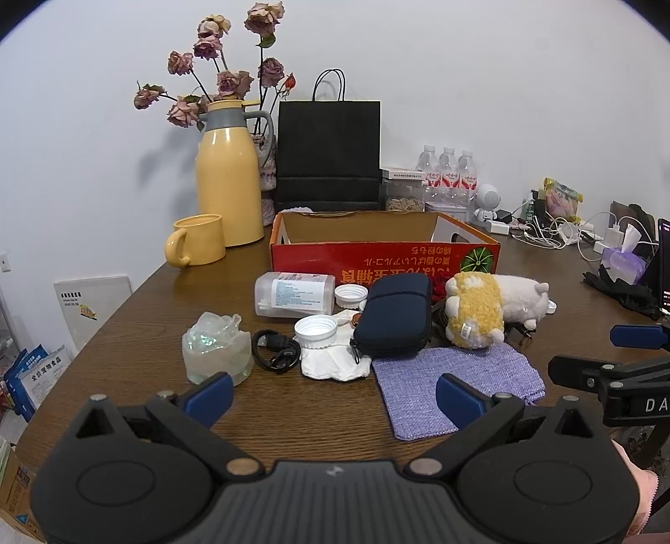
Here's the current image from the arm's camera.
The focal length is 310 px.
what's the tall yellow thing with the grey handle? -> a jug or thermos pitcher
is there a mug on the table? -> yes, there's a mug near the left edge of the table.
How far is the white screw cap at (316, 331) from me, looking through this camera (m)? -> 0.282
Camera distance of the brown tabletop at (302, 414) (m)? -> 0.226
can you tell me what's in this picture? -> a robot gripper is in front of a cluttered brown wooden table with a red box, a yellow pitcher and mug, dried-looking flowers, a black bag, a plastic jar, a dark zip case, a plush toy and a purple cloth, against a white wall.
